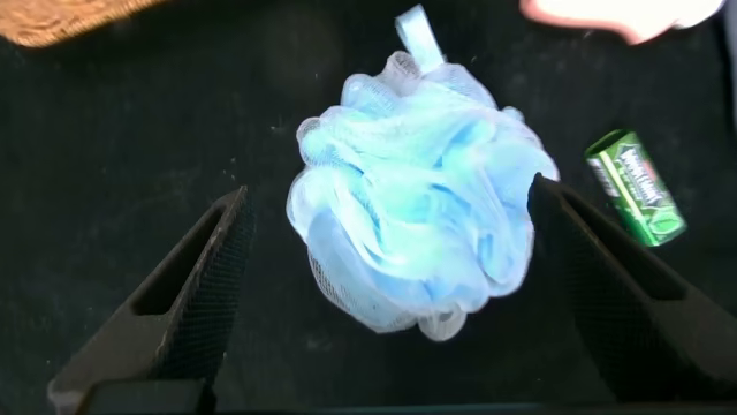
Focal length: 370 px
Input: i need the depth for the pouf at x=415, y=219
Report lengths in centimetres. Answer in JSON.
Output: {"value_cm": 16.0}
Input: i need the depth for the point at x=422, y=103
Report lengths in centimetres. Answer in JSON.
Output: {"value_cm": 16.5}
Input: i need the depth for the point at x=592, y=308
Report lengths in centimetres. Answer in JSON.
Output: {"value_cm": 8.8}
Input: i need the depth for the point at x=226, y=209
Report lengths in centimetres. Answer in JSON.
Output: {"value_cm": 10.4}
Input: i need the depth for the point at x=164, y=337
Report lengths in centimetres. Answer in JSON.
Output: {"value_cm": 6.9}
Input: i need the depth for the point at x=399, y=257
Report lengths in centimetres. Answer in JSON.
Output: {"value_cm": 16.2}
